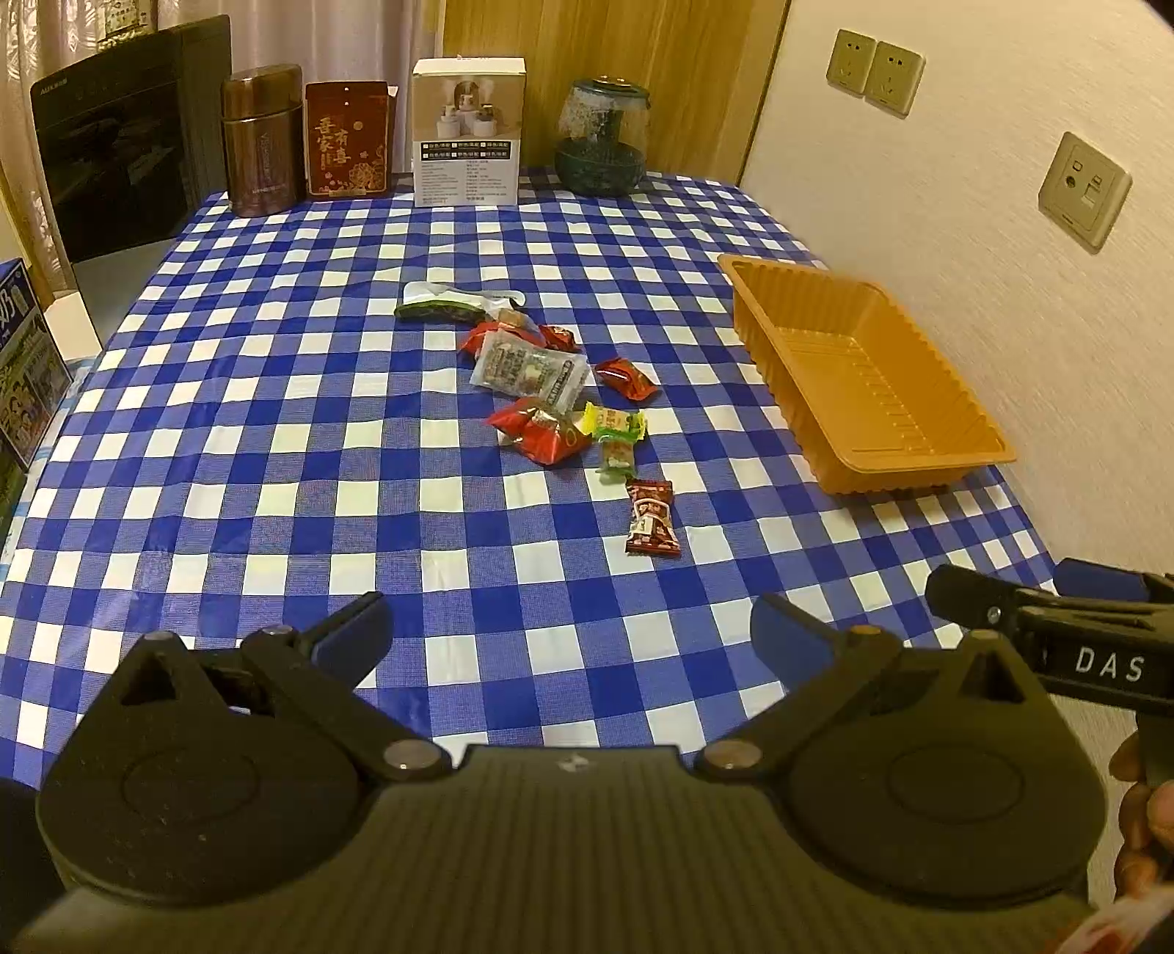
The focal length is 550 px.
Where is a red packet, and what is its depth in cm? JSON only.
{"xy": [617, 372], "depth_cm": 42.0}
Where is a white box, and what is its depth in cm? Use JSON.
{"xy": [467, 104], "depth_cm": 53.1}
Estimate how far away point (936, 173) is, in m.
0.446
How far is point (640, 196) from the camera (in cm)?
71.7
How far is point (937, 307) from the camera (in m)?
0.492
